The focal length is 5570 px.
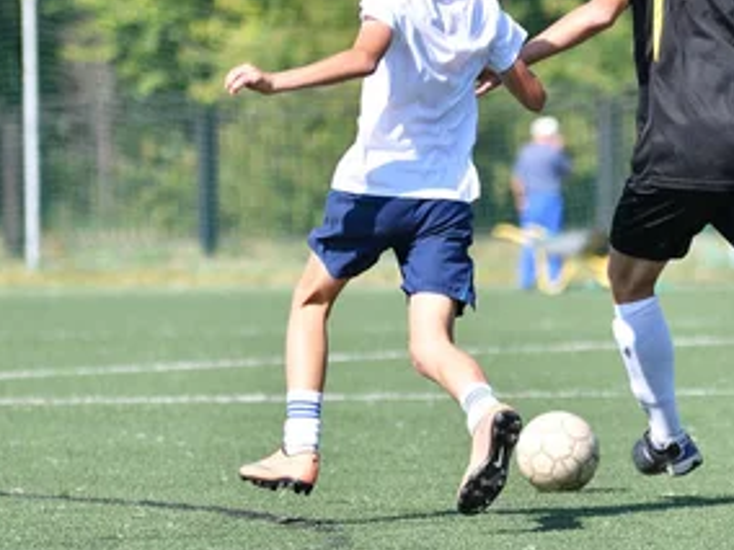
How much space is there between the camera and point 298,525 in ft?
49.9

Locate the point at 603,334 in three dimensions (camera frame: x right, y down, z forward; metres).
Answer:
(1.51, 0.38, 35.60)

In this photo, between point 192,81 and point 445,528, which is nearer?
point 445,528

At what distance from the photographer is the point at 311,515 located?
1570 centimetres

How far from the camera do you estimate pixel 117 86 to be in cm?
6909

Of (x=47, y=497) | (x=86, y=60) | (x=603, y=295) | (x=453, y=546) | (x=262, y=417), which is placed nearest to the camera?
(x=453, y=546)

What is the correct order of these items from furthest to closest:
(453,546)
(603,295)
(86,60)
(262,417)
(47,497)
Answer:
1. (86,60)
2. (603,295)
3. (262,417)
4. (47,497)
5. (453,546)

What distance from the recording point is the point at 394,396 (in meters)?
24.9

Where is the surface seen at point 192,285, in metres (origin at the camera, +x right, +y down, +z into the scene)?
(-1.78, 0.10, 56.86)

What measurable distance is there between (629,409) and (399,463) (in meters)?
4.71

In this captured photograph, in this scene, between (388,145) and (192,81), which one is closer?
(388,145)

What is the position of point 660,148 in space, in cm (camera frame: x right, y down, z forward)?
(85, -37, 1610)

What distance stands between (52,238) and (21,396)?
3946 cm

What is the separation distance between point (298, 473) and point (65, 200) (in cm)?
5269

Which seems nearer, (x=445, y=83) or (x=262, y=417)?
(x=445, y=83)

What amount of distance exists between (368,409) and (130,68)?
148 feet

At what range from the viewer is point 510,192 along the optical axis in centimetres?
7297

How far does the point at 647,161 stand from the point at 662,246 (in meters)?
0.44

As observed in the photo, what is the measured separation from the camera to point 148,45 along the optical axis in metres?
68.1

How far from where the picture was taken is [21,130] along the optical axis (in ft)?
214

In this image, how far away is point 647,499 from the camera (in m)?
16.4

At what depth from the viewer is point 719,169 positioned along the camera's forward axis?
630 inches

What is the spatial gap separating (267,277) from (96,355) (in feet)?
87.3
